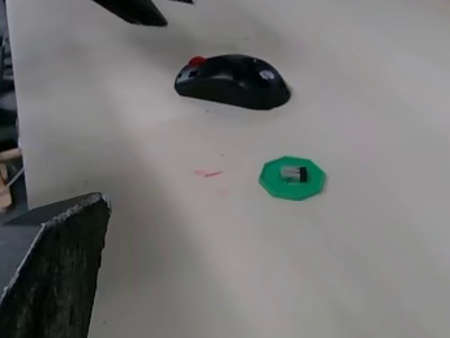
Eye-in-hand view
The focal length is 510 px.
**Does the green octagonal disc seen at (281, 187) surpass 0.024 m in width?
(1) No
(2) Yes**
(2) Yes

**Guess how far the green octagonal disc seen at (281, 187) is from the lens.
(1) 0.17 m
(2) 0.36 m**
(2) 0.36 m

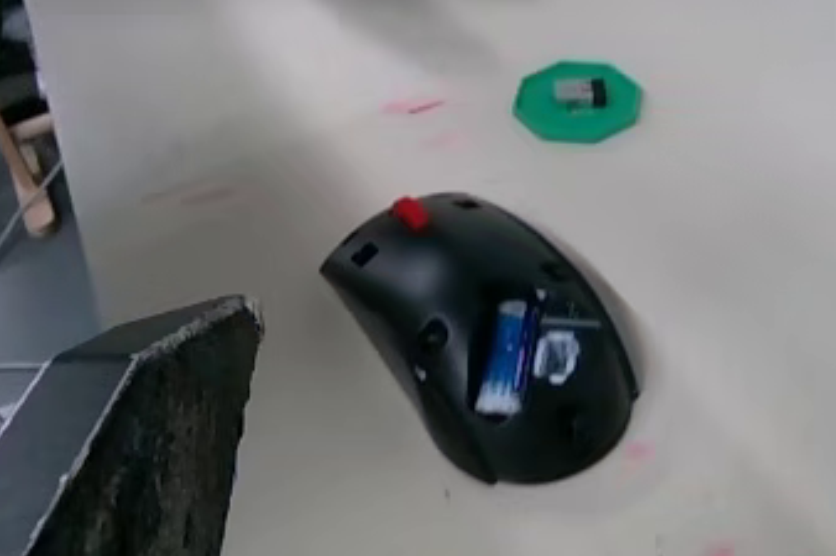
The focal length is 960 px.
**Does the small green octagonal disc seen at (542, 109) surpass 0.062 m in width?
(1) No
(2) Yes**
(1) No

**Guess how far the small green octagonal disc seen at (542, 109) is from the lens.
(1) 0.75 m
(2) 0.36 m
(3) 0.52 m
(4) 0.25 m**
(2) 0.36 m

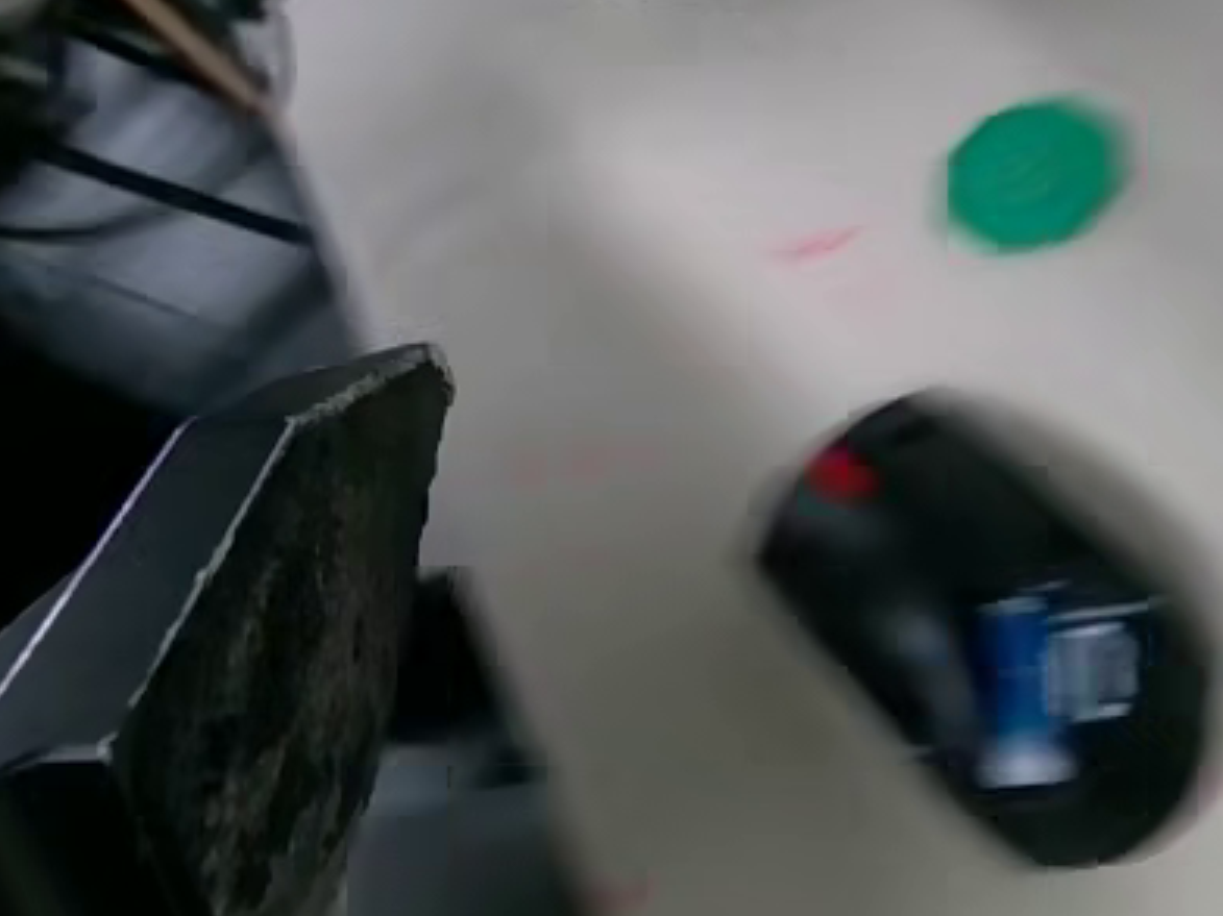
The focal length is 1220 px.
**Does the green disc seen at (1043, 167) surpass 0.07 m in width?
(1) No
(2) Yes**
(1) No

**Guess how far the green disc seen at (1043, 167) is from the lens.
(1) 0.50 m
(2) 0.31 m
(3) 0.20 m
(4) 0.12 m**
(2) 0.31 m

